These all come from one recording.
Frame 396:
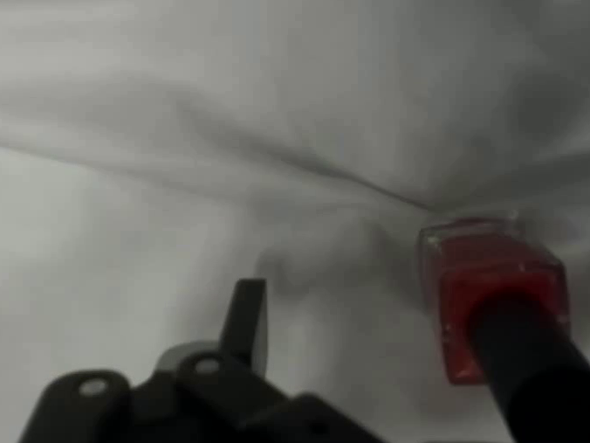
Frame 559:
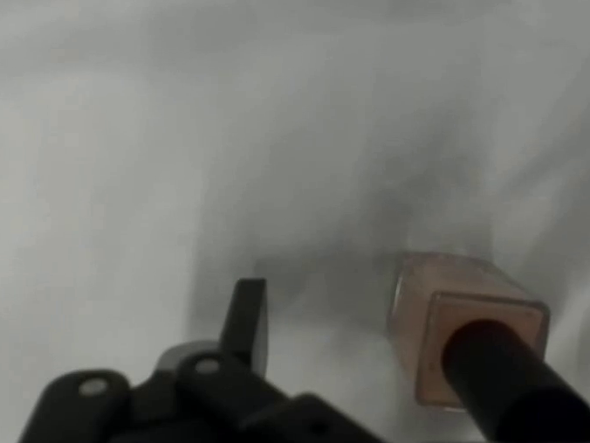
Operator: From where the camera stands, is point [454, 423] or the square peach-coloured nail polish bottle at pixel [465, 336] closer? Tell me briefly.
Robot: The square peach-coloured nail polish bottle at pixel [465, 336].
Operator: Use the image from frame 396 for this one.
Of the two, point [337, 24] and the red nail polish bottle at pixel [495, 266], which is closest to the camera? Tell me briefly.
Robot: Looks like the red nail polish bottle at pixel [495, 266].
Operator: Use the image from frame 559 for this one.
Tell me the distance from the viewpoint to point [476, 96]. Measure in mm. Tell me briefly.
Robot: It's about 166 mm away.
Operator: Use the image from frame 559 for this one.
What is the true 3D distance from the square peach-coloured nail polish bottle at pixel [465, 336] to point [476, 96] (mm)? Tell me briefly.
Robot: The distance is about 65 mm.
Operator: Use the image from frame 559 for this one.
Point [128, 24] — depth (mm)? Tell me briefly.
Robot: The depth is 165 mm.
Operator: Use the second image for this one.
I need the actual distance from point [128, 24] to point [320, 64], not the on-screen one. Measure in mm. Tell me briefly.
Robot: Somewhere around 50 mm.
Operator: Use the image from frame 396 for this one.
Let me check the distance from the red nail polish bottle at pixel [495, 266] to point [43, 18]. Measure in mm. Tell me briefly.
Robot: Just about 129 mm.
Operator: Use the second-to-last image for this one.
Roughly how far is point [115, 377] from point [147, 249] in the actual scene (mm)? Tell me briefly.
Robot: roughly 71 mm
